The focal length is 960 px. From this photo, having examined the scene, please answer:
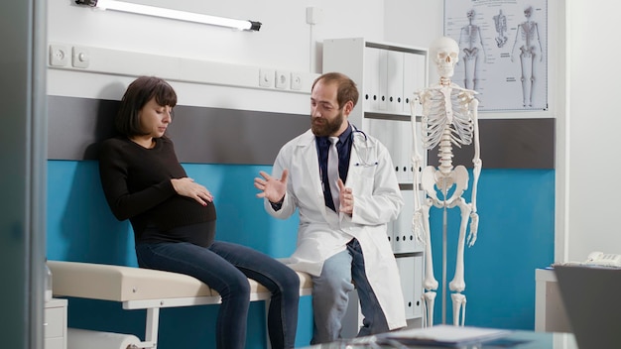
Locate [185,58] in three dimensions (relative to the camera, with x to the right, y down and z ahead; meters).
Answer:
(-0.59, -0.54, 4.50)

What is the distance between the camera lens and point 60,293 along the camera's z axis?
3801 millimetres

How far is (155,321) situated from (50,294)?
1.43 feet

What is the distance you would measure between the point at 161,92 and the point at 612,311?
2.77 meters

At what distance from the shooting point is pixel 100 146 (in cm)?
411

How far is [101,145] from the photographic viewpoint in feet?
13.5

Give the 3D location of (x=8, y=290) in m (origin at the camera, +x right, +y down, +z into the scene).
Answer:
(-0.95, 0.36, 3.02)

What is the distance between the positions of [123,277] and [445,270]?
2.25 metres

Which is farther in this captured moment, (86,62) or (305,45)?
(305,45)

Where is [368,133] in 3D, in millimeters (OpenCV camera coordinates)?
(316, -224, 5215)

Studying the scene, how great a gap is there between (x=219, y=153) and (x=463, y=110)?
4.49 feet

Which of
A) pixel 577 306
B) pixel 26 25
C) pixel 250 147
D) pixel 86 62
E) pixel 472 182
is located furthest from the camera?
pixel 472 182

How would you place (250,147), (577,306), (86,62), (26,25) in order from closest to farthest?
(577,306)
(26,25)
(86,62)
(250,147)

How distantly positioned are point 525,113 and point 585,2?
712mm

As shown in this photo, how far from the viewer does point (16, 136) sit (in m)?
3.02

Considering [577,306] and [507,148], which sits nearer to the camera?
[577,306]

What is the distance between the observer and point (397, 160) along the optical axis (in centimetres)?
535

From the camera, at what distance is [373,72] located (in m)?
5.19

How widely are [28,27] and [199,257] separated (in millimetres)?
1348

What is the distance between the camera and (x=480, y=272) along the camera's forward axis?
5672 mm

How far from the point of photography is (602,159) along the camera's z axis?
5398 mm

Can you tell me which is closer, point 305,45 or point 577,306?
point 577,306

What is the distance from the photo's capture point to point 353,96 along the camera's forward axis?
4.71m
